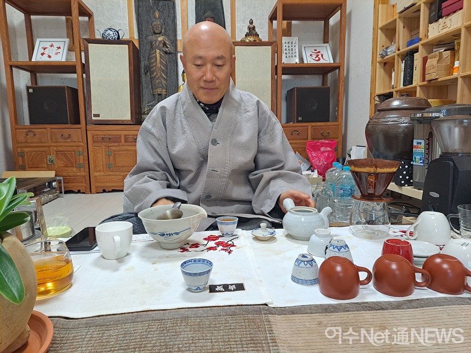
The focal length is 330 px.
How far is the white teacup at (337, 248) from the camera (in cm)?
71.5
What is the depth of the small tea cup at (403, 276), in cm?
59.3
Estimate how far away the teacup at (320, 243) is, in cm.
79.2
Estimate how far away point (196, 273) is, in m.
0.580
